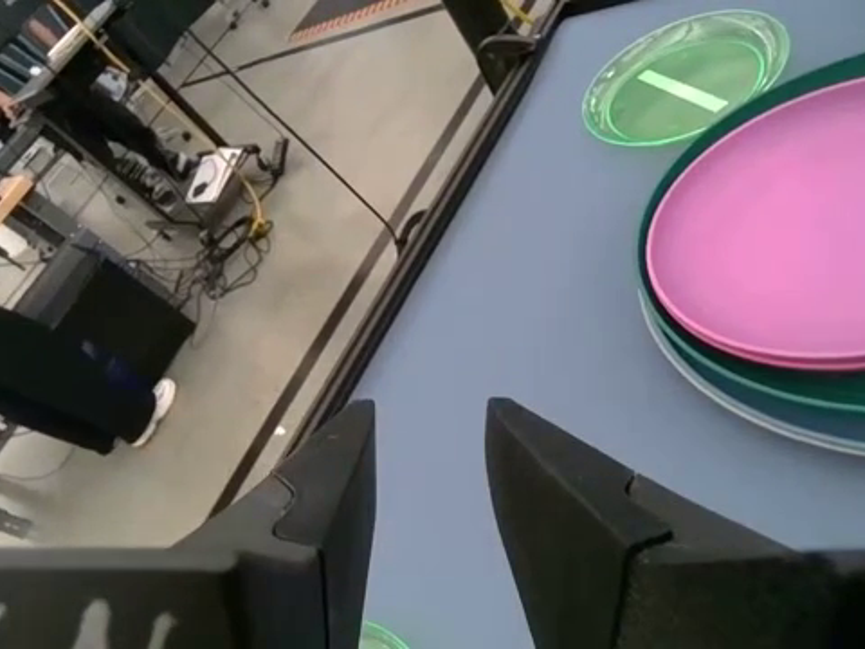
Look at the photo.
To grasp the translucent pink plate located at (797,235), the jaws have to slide right.
